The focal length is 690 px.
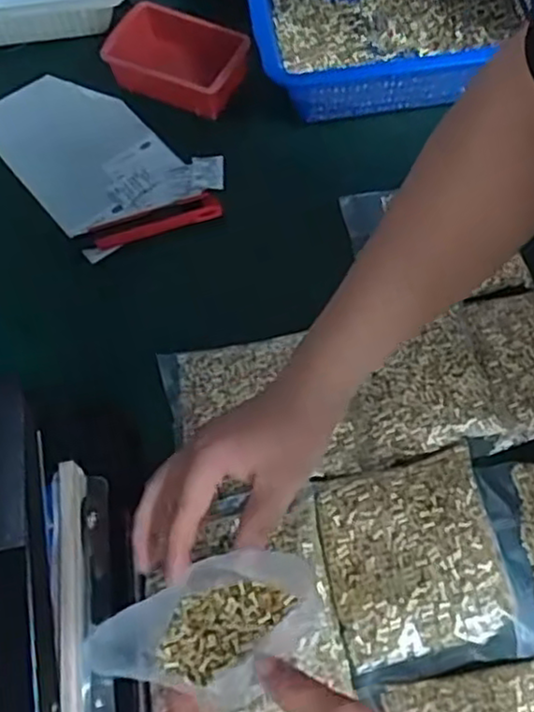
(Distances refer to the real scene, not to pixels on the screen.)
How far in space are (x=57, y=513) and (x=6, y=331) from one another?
339 mm

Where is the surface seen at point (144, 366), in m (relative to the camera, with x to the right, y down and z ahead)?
(-0.141, 0.008, 0.846)

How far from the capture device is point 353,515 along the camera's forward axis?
57.7 cm

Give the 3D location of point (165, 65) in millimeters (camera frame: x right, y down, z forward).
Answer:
(-108, -319, 747)

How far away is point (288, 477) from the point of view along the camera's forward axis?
1.422 feet

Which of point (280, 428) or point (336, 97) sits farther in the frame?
point (336, 97)

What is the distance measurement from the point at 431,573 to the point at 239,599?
0.164m

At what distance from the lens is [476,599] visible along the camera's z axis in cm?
55.0

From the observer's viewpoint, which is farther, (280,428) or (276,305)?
(276,305)

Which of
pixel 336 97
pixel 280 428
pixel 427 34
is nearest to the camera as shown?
pixel 280 428

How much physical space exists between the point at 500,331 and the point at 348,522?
22.9 centimetres

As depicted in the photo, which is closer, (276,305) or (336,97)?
(336,97)

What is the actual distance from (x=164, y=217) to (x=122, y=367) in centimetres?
20.8

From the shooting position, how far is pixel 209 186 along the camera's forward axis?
0.747 m

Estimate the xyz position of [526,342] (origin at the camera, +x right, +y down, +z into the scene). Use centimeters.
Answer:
(24.3, -1.4, 62.2)

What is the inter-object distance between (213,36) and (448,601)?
0.622 m

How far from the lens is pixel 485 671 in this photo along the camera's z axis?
531 millimetres

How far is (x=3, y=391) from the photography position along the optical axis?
82.7 centimetres

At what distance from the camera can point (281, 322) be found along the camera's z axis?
0.869 metres

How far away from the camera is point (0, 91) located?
32.33 inches

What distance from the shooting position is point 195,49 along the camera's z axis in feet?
2.476

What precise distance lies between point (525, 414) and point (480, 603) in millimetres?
165

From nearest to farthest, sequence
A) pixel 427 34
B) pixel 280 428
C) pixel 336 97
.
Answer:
pixel 280 428, pixel 336 97, pixel 427 34
